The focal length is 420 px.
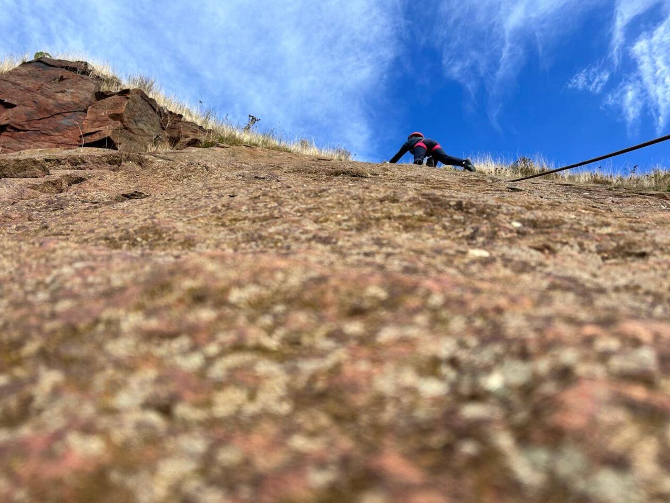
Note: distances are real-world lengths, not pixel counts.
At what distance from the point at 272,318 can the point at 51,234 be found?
193 cm

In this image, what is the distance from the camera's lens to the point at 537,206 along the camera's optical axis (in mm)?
2497

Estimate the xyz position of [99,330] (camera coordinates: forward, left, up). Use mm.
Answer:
(1131, 619, -208)

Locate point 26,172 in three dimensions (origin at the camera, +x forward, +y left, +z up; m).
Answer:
(4.67, 3.34, 0.86)

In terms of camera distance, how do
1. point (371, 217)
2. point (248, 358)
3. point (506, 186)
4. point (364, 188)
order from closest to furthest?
1. point (248, 358)
2. point (371, 217)
3. point (364, 188)
4. point (506, 186)

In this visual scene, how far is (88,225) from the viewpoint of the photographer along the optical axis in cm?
251

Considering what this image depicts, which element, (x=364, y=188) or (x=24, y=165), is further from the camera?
(x=24, y=165)

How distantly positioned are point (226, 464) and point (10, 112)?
939 cm

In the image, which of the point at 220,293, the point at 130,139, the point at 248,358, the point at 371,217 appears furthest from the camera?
the point at 130,139

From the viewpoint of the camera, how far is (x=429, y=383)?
89 centimetres

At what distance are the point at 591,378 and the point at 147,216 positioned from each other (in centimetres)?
240

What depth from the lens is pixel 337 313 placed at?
3.74 feet

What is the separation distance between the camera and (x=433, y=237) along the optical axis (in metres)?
1.92

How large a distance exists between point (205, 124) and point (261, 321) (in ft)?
36.3

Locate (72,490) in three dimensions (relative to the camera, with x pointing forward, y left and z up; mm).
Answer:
(758, 458, -418)

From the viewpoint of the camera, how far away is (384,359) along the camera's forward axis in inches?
38.2

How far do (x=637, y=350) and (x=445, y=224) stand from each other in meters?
1.31

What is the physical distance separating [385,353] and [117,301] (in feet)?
2.58

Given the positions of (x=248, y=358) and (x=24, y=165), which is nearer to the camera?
(x=248, y=358)

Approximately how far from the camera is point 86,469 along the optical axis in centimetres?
79

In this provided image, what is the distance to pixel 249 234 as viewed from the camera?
2.03 meters

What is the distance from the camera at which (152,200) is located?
321cm

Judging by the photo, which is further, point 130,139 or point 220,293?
point 130,139
